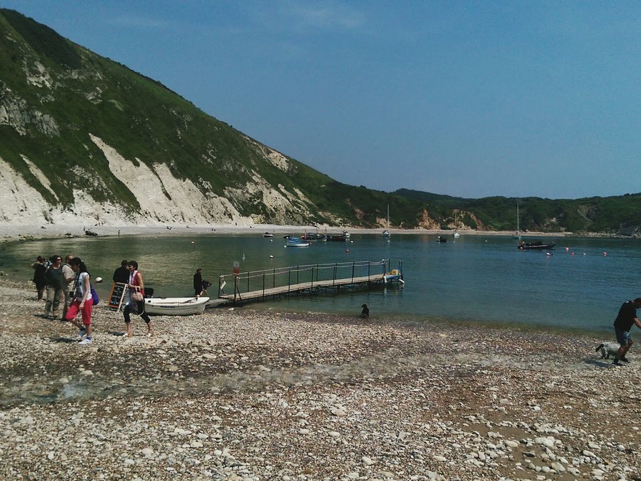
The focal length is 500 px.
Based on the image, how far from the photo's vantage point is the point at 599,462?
31.1ft

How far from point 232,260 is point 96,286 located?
28.7 meters

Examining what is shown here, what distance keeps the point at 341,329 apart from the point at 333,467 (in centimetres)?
1420

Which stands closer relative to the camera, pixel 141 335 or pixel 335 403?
pixel 335 403

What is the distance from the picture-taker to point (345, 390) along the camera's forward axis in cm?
1326

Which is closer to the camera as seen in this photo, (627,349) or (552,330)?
(627,349)

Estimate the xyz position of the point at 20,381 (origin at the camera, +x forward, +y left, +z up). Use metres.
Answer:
(12.37, 7.16, -3.39)

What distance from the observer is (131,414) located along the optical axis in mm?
10652

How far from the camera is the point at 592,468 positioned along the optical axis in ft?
30.4

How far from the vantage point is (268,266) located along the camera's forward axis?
6117 cm

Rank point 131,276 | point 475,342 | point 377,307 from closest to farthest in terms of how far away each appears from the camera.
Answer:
point 131,276 → point 475,342 → point 377,307

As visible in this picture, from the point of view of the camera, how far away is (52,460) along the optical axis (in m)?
8.47

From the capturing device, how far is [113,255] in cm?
6340

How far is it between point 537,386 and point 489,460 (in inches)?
237

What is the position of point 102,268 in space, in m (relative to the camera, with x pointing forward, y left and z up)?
(49.36, 20.92, -2.68)

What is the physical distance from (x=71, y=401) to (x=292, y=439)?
5127 millimetres

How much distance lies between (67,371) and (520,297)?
116ft

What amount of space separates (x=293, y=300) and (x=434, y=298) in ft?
36.6

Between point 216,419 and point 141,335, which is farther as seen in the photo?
point 141,335

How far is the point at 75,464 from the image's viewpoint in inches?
330

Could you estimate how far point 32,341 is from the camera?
1596 cm

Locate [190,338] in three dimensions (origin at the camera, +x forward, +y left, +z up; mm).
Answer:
(17948, 4563, -3483)

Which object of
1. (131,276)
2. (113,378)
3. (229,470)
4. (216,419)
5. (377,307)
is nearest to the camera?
(229,470)
